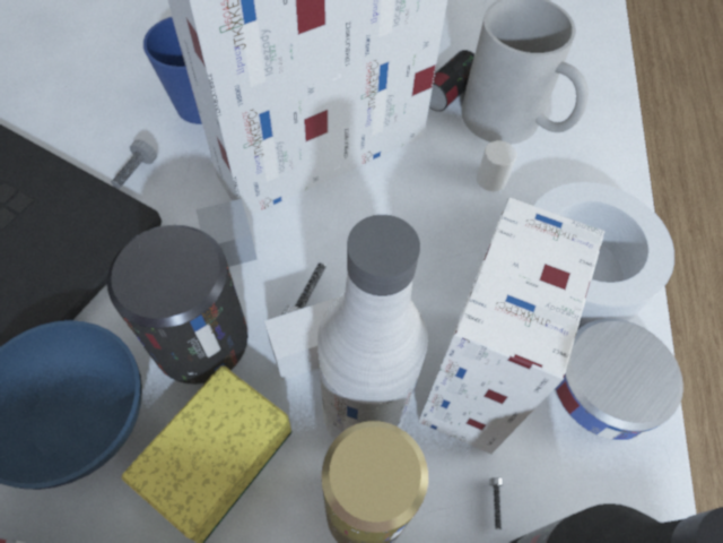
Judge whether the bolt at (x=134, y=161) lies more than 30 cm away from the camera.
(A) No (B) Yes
(B) Yes
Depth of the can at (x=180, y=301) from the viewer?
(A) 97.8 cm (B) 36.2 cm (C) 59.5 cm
(B) 36.2 cm
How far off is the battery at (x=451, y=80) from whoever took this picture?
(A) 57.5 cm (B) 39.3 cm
(A) 57.5 cm
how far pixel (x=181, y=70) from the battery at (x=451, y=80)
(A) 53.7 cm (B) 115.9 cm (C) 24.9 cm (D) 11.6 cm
(C) 24.9 cm
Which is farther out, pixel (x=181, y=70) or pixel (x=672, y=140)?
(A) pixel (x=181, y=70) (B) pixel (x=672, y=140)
(B) pixel (x=672, y=140)
